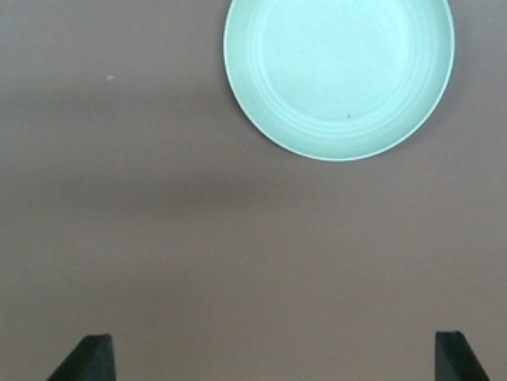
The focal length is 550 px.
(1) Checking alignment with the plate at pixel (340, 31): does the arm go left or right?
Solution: Right, judging by the image.
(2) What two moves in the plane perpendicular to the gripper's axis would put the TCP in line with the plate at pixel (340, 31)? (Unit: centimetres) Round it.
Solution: You'd move 4 centimetres right and 13 centimetres up.
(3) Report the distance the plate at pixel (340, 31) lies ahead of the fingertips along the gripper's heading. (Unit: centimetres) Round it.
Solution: Roughly 40 centimetres.
